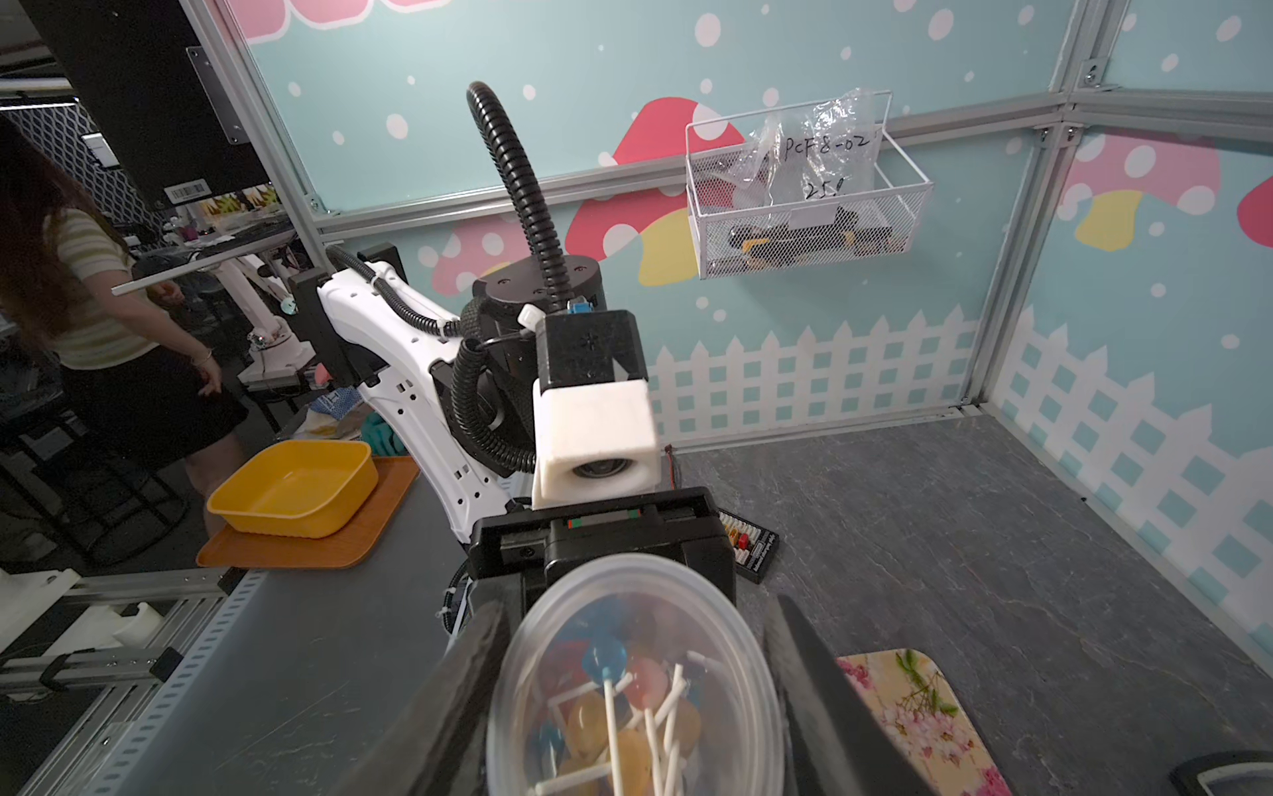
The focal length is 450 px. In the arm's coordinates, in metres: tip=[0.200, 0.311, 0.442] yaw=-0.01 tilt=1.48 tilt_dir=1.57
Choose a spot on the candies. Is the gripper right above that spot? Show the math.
Candies: pixel (618, 704)
Going straight down, the gripper lands at: (629, 640)
Error right in the image ≈ -0.002 m
Error up in the image ≈ -0.011 m
Image right, in the arm's axes = (cos(yaw), sin(yaw)) = (cos(-0.01), sin(-0.01)) = (1.000, -0.010)
Image up, in the arm's axes = (-sin(yaw), cos(yaw)) = (0.010, 1.000)
Move = error right * image right + error up * image up = -0.002 * (1.000, -0.010) + (-0.011) * (0.010, 1.000) = (-0.002, -0.011) m
New position = tip + move = (0.200, 0.311) + (-0.002, -0.011) = (0.198, 0.300) m
Distance to move = sqrt((-0.002)^2 + (-0.011)^2) = 0.011 m
Lined up (within 0.02 m)? 0.011 < 0.02, so yes
